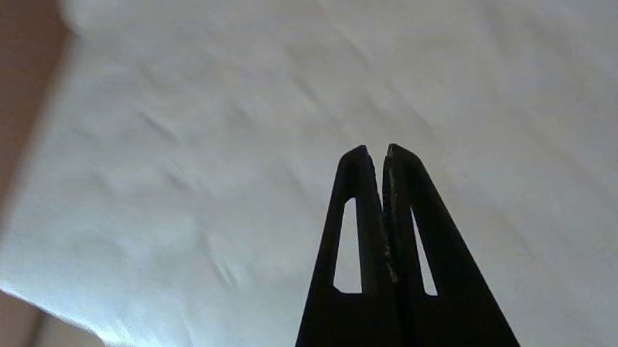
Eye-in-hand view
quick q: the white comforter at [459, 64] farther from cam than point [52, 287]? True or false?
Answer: False.
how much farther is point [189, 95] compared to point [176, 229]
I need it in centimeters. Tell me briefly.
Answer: Point [189, 95] is farther from the camera than point [176, 229] by 14.0 cm.
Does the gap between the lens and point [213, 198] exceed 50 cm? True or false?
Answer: True.
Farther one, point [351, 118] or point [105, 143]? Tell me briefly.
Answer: Between point [105, 143] and point [351, 118], the one that lies farther from the camera is point [105, 143].
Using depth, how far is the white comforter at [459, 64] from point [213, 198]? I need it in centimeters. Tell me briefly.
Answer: Between the white comforter at [459, 64] and point [213, 198], the distance is 49.1 cm.
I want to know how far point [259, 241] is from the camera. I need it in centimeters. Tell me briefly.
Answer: Point [259, 241] appears at a camera distance of 74.3 cm.
